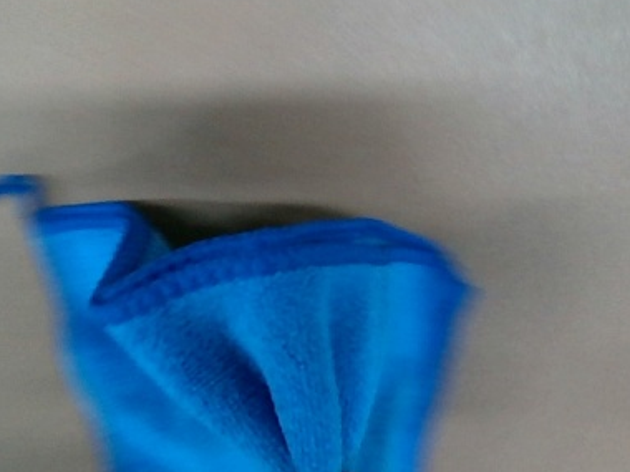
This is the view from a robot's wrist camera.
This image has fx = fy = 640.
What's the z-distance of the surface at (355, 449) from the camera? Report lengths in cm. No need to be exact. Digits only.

16

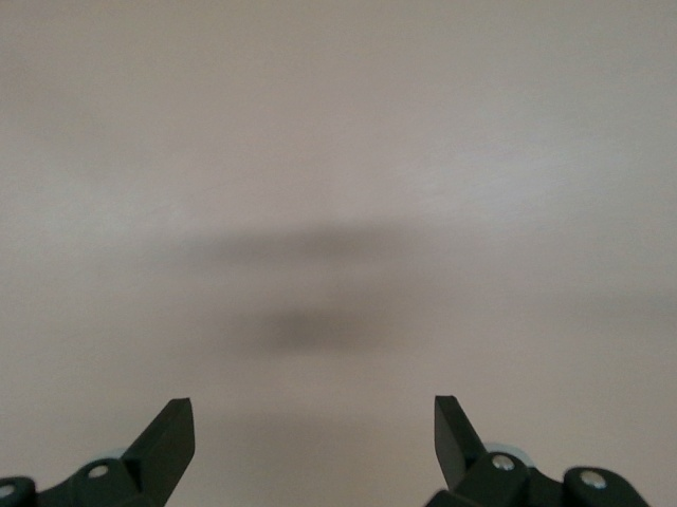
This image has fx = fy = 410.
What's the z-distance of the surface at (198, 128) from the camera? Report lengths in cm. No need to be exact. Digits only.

40

